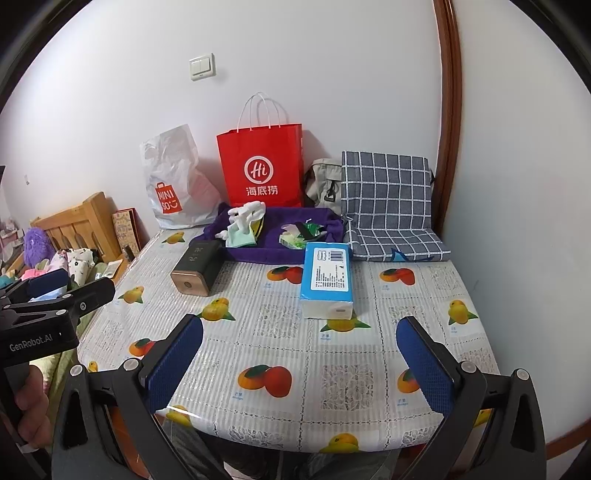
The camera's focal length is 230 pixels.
viewer distance to the purple cloth tray at (273, 253) - 51.1 centimeters
direct distance the dark tin box at (198, 268)–the spot at pixel (116, 199) - 83.8 centimeters
farther item, the spot at pixel (271, 223) vs the blue tissue pack at (327, 279) - the spot at pixel (271, 223)
line length the blue tissue pack at (327, 279) to the purple cloth tray at (273, 253) - 16.2 centimeters
range to the dark tin box at (198, 268) - 43.2 centimeters
the spot at pixel (212, 227)/the spot at pixel (451, 342) closer to camera - the spot at pixel (451, 342)
nearest pick (the spot at pixel (355, 114), the spot at pixel (116, 199)) - the spot at pixel (355, 114)
distant one of the spot at pixel (361, 109), the spot at pixel (492, 213) - the spot at pixel (361, 109)
